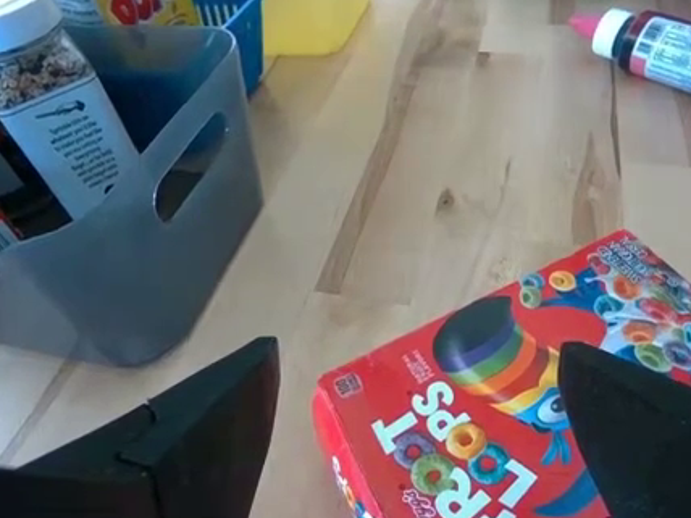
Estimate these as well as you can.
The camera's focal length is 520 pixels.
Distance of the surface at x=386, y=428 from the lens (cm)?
14.6 centimeters.

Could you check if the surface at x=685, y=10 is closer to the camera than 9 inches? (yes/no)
No.

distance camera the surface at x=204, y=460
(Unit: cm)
7.2 centimeters.

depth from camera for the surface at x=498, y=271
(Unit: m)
0.226 meters.

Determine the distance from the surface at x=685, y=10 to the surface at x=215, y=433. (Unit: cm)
43.6 centimeters.

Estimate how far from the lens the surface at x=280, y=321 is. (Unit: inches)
8.9 inches.

